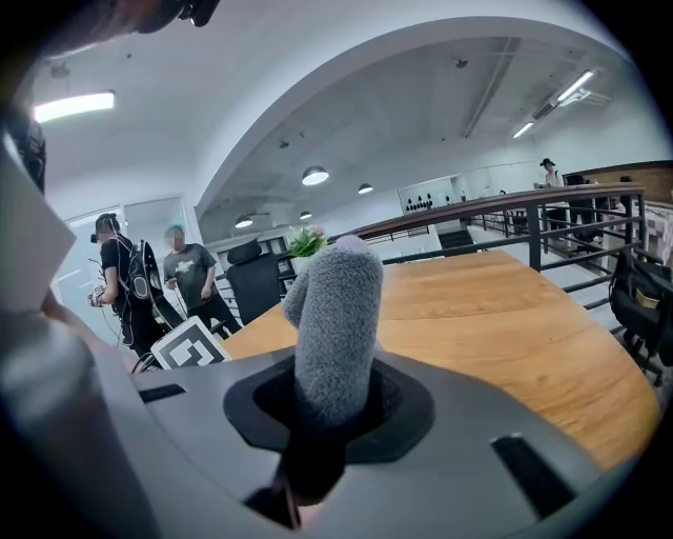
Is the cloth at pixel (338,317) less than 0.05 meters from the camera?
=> No.
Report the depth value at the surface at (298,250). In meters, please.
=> About 0.62 meters from the camera.
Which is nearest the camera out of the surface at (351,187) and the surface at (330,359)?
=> The surface at (330,359) is nearer.
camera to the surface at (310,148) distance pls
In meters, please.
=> The surface at (310,148) sits about 3.07 meters away.
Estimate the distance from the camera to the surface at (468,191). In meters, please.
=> 4.02 meters or so.
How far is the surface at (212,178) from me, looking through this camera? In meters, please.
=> Somewhere near 1.49 meters.
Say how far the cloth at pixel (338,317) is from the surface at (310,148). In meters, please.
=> The distance is about 4.06 meters.
